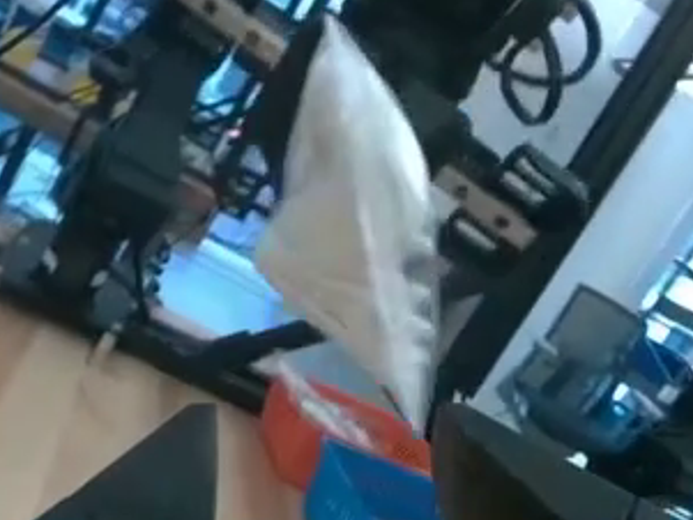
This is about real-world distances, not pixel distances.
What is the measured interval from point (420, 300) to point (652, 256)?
4.912 m

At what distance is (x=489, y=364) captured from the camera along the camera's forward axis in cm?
71.7

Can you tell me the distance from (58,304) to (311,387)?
8.90 inches

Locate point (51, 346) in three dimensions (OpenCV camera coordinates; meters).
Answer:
(-0.239, 0.070, 0.580)

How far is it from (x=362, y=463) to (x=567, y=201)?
1.089 ft

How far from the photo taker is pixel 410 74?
0.296m

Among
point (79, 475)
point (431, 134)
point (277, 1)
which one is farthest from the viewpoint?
point (79, 475)

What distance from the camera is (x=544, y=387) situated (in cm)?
393.1

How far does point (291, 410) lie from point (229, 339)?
0.109 meters

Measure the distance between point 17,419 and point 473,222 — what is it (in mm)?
317

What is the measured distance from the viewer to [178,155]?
24.02 inches

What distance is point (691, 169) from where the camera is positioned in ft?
15.421

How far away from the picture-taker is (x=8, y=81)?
180.2cm

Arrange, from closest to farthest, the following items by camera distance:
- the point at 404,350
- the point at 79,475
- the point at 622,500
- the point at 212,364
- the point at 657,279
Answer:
the point at 622,500 < the point at 404,350 < the point at 79,475 < the point at 212,364 < the point at 657,279

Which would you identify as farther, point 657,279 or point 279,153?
point 657,279

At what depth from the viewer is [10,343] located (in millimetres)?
538

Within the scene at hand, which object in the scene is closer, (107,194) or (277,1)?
(277,1)

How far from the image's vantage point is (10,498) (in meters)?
0.377

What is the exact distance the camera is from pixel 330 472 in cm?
52.8

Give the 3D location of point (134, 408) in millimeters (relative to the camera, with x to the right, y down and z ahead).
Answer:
(-164, 115, 559)

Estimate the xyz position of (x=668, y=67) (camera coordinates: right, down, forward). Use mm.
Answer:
(271, -162, 673)

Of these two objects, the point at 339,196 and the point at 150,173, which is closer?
the point at 339,196

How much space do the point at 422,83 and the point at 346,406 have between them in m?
0.438
